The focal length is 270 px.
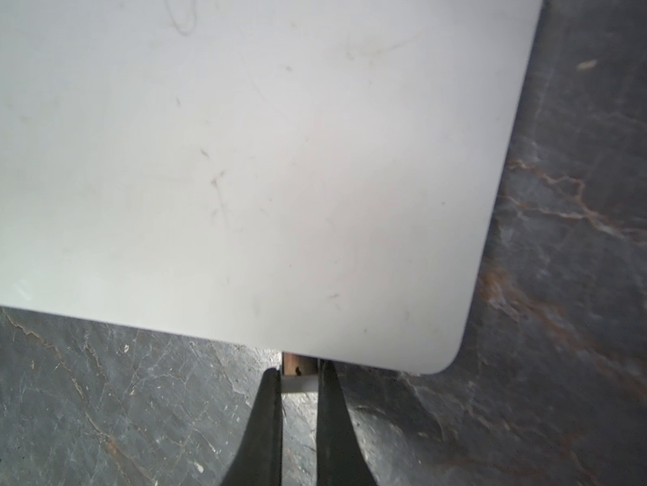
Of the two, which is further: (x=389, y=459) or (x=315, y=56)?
(x=389, y=459)

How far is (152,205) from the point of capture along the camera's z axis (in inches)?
2.89

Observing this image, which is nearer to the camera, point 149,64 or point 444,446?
point 149,64

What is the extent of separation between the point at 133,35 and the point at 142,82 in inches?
0.51

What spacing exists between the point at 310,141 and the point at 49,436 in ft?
0.834

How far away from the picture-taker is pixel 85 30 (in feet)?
0.232

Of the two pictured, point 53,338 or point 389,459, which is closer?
point 389,459

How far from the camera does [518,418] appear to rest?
9.4cm

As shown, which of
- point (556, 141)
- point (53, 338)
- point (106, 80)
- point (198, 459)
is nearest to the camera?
point (106, 80)

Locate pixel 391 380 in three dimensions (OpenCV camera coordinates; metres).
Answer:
(0.024, 0.046, 0.104)

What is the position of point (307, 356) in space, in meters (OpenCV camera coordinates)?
(-0.006, 0.037, 0.096)

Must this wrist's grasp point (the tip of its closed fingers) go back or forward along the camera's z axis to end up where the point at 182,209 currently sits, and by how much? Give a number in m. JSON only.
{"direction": "back", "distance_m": 0.021}

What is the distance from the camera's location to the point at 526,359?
0.306 feet

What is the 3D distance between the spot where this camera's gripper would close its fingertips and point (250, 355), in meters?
0.034

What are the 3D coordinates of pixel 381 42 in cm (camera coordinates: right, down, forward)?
(1.6, -5.2, 7.7)

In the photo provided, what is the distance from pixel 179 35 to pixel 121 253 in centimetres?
6.1

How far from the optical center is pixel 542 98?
9.1 cm

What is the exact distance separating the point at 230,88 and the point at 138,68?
27 mm

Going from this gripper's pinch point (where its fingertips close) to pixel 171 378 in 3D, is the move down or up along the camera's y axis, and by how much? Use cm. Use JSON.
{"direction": "down", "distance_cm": 1.8}

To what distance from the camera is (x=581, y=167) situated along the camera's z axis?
0.089 metres

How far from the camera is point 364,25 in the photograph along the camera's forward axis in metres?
0.076

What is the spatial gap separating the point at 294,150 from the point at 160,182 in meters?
0.040

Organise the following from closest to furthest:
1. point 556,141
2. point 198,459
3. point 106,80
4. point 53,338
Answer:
point 106,80
point 556,141
point 198,459
point 53,338

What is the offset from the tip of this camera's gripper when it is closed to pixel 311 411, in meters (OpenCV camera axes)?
(0.005, 0.016, 0.017)

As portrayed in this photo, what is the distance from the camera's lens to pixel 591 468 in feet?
0.294

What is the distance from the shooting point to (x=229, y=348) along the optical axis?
125mm

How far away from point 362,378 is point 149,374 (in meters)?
0.116
